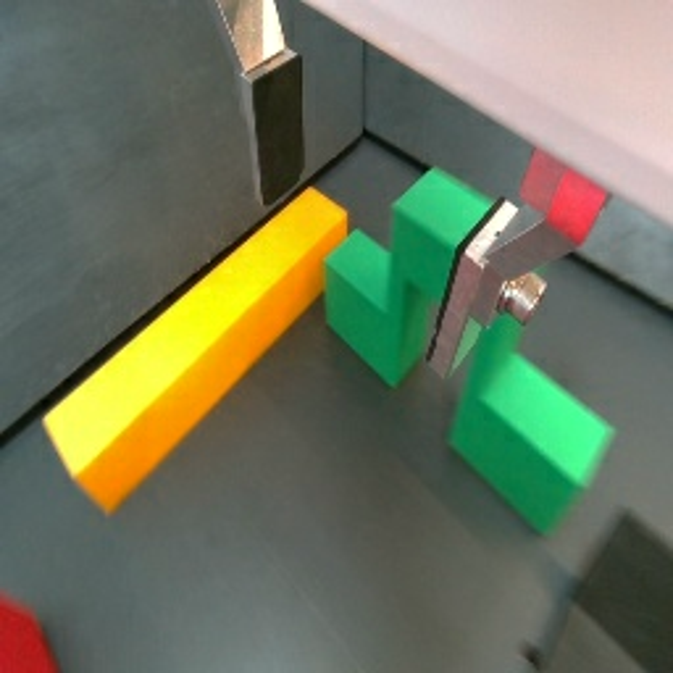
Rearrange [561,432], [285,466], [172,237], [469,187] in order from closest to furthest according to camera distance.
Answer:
[561,432] → [285,466] → [172,237] → [469,187]

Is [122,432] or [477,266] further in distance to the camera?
[122,432]

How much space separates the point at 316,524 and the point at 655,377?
21.9 cm

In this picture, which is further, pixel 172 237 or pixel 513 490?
pixel 172 237

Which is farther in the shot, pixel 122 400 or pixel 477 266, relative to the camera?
pixel 122 400

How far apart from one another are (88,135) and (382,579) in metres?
0.272

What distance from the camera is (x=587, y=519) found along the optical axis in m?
0.211

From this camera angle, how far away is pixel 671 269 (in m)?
0.267

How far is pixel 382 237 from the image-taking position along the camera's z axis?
0.325m

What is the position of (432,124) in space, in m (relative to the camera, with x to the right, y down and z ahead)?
(0.090, -0.139, 0.354)

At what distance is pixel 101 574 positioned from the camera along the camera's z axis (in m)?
0.208

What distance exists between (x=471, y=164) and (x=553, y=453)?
216 millimetres

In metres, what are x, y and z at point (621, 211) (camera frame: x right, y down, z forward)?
(0.201, -0.066, 0.280)

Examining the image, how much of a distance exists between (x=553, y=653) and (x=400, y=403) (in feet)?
0.383

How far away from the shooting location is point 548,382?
0.200 meters

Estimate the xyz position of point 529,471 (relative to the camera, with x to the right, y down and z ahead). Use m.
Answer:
(0.095, 0.047, 0.194)

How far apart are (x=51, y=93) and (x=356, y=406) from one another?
0.241 meters

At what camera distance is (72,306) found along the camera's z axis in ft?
0.859

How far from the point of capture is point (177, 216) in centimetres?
29.7

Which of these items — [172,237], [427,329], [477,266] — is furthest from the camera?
[172,237]

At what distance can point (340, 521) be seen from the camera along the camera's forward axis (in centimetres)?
21.6

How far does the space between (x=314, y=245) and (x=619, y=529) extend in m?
0.197

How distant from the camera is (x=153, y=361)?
22.7cm
